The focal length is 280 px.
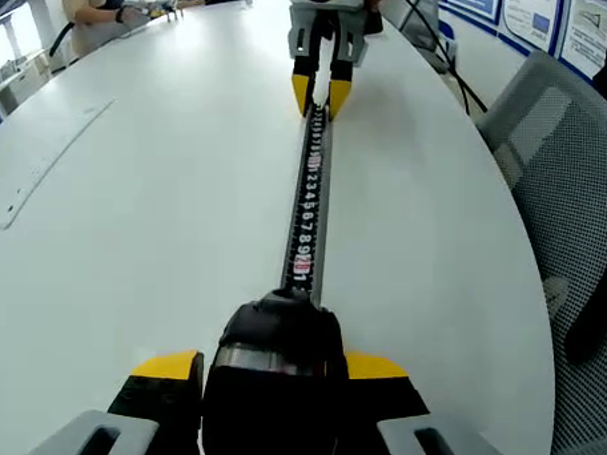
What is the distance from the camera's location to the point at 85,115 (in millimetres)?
387

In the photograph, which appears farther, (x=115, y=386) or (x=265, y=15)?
(x=265, y=15)

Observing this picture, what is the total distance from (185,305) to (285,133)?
21.2 centimetres

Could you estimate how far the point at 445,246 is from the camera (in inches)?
8.36

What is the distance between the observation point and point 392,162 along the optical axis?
272mm

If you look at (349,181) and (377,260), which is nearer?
(377,260)

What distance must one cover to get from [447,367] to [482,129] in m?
0.299

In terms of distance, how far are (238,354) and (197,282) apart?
122 mm

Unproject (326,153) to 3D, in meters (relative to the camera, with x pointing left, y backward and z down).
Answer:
(-0.024, -0.275, -0.074)

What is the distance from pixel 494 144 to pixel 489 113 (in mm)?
40

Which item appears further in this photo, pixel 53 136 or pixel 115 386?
pixel 53 136

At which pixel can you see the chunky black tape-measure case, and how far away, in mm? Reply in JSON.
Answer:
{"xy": [268, 413], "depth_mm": 72}

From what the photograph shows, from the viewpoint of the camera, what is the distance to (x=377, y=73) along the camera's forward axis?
42.4 cm

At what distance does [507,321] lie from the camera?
0.170 meters

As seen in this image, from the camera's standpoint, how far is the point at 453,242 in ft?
0.703

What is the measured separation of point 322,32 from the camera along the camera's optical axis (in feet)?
0.914

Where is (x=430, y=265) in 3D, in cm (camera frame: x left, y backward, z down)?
(-10.0, -20.2, 3.0)

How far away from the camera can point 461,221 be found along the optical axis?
0.747 ft
